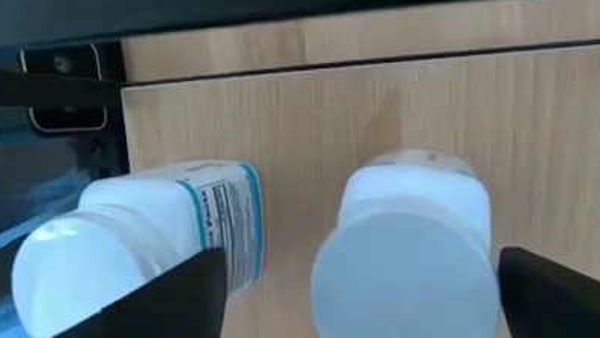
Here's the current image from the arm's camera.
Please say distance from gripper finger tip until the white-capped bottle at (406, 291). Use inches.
0.5 inches
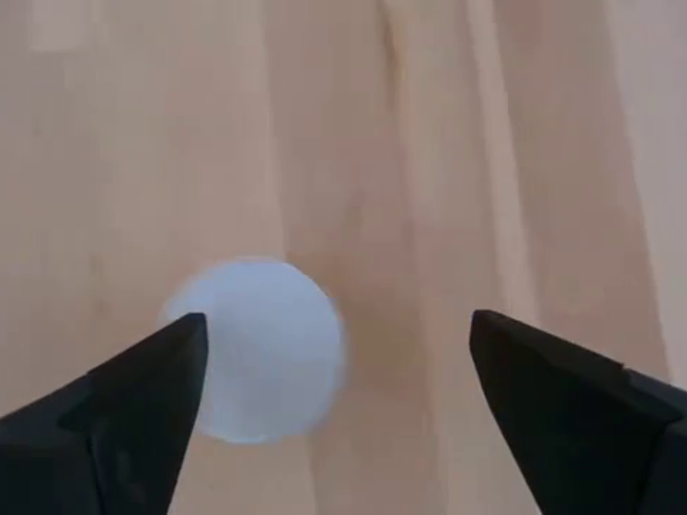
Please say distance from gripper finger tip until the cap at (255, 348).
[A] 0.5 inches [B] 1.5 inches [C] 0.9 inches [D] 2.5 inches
[C]
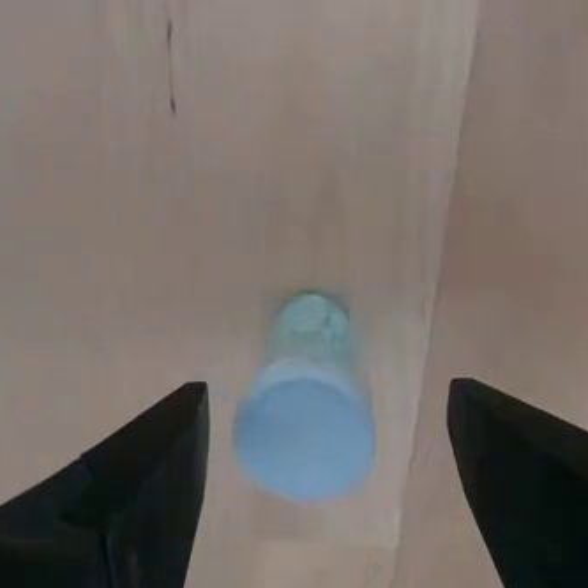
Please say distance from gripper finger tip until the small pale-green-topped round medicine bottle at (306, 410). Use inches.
0.3 inches
